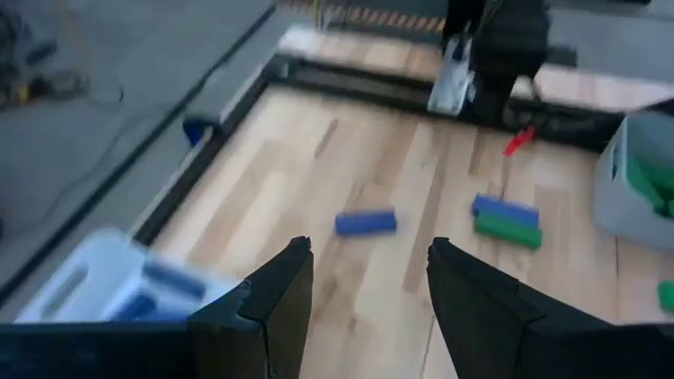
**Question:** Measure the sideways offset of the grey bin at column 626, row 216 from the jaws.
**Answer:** Maybe 31.0 centimetres to the right.

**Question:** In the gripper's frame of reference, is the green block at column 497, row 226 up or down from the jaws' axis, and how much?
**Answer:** Move 12.2 centimetres down.

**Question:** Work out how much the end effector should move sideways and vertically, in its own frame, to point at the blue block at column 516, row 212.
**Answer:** The gripper should go 20.5 centimetres to the right and 10.9 centimetres down.

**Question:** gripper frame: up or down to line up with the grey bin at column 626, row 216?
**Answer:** In the end effector's frame, pointing straight at the grey bin at column 626, row 216 requires the gripper to move down.

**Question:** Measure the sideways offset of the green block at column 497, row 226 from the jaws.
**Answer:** Maybe 17.7 centimetres to the right.

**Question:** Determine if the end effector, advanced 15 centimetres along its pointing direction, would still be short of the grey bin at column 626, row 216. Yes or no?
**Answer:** Yes.

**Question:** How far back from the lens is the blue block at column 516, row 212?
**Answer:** Its depth is about 41.6 centimetres.

